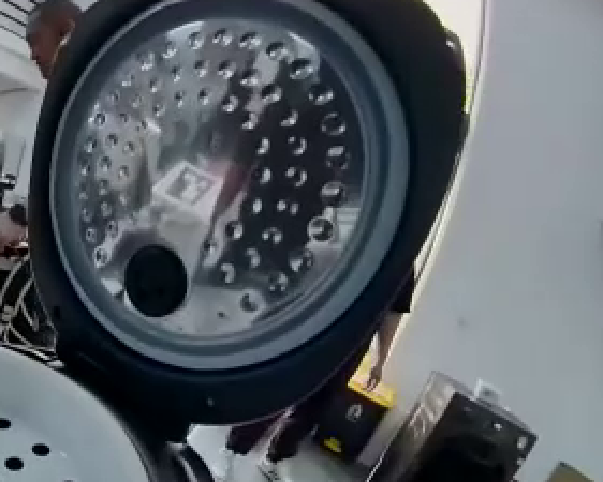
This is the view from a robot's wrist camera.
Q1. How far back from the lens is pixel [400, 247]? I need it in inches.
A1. 6.3 in

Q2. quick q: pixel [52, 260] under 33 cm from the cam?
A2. yes

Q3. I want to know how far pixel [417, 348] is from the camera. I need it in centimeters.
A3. 242.0 cm

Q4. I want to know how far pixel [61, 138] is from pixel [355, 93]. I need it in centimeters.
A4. 19.6 cm

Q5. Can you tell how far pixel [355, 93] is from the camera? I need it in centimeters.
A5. 17.0 cm

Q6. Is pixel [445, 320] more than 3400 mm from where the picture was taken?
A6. no

